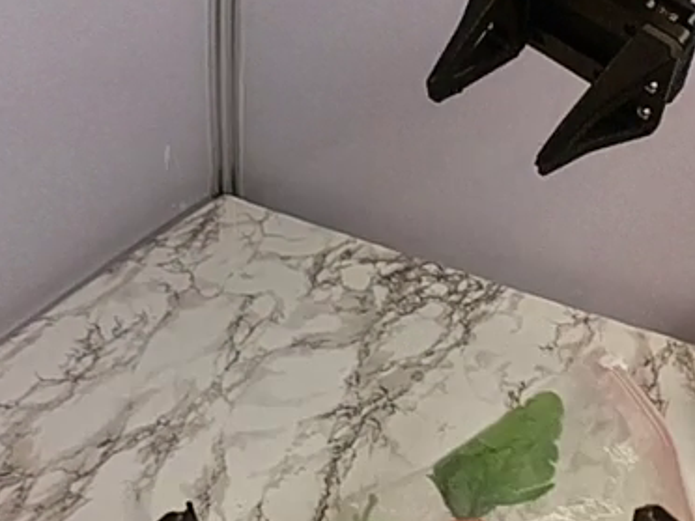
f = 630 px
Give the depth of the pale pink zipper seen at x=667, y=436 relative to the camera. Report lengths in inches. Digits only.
22
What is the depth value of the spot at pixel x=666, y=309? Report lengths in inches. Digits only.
28
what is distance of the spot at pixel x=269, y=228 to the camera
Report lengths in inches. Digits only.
33
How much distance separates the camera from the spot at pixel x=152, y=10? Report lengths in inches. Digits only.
27
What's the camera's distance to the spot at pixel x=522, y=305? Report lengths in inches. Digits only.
29
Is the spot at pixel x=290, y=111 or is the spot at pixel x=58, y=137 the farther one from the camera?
spot at pixel x=290, y=111
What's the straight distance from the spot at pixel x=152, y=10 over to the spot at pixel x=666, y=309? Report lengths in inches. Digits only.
29
